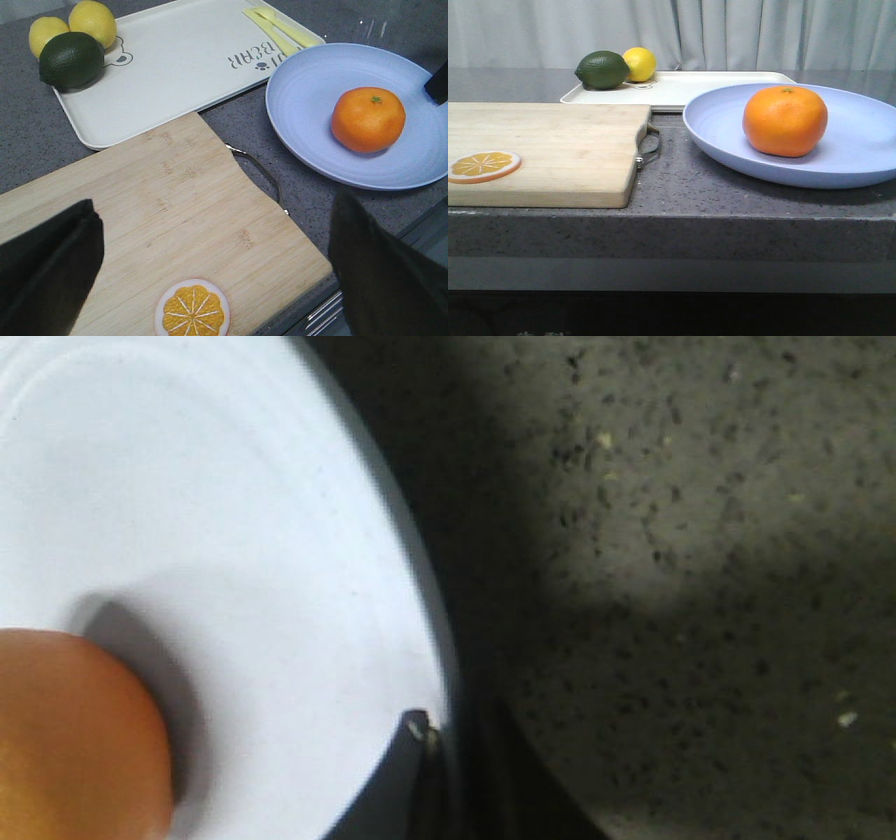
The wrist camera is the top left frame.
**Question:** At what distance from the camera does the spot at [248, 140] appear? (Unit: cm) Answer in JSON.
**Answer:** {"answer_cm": 41.1}

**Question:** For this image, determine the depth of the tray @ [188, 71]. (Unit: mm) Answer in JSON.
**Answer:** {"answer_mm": 497}

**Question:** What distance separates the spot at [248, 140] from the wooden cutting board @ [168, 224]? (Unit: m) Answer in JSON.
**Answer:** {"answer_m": 0.146}

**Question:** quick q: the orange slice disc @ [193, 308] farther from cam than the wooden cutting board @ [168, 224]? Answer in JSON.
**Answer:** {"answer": false}

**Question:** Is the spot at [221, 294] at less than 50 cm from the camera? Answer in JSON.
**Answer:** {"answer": true}

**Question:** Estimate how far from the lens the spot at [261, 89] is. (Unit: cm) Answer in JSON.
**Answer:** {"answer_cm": 47.2}

